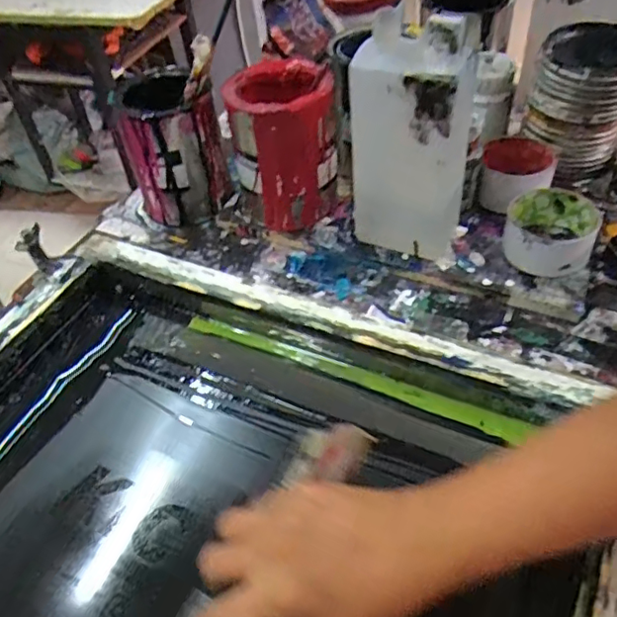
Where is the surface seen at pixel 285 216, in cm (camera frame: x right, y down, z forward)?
(-2.5, -10.0, 62.8)

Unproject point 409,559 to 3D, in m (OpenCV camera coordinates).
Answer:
(0.056, 0.139, 0.323)

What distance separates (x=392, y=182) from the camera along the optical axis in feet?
1.775

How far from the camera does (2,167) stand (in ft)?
7.021

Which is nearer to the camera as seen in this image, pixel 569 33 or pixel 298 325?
pixel 298 325

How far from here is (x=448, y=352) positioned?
0.475 m

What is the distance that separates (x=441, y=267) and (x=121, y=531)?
376 mm

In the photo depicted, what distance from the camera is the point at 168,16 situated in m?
1.823

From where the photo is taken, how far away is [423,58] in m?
0.461

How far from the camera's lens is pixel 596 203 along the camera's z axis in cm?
61.5

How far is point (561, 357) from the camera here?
513mm

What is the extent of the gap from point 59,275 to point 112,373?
0.118 meters

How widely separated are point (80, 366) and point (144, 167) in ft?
0.753

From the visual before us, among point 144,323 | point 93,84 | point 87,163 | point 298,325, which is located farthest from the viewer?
point 87,163

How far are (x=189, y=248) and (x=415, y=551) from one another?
0.437 m

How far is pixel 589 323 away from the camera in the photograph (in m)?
0.537

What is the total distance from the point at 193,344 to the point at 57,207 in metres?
1.959

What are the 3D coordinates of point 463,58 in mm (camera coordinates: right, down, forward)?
(120, -194, 451)

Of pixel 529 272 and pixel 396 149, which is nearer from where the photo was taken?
pixel 396 149

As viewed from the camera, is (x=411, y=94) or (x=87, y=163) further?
(x=87, y=163)

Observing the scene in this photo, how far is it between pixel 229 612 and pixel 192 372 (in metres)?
0.246

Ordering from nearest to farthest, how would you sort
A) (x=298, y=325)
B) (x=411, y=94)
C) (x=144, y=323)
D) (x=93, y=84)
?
(x=411, y=94) < (x=298, y=325) < (x=144, y=323) < (x=93, y=84)

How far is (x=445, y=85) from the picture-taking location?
1.486 ft
